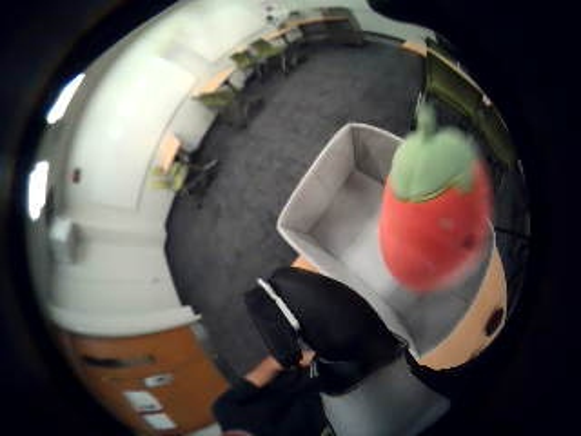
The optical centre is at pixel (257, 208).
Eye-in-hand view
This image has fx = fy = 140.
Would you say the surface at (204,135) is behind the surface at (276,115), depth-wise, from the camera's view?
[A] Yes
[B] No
[A]
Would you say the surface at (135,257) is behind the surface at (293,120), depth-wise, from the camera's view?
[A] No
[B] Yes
[B]
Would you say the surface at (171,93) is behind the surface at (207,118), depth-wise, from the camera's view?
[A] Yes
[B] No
[B]
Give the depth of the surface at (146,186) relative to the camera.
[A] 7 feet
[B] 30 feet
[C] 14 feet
[A]
